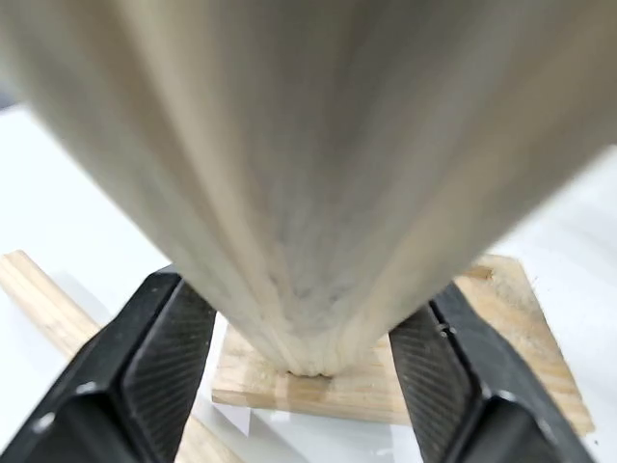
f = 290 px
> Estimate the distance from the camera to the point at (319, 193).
1.6 inches
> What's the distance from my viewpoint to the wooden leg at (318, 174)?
1.5 inches
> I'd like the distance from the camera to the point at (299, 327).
2.9 inches
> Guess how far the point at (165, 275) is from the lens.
2.8 inches
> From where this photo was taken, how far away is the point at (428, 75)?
1.2 inches
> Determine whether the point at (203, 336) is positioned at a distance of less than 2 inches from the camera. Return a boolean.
false
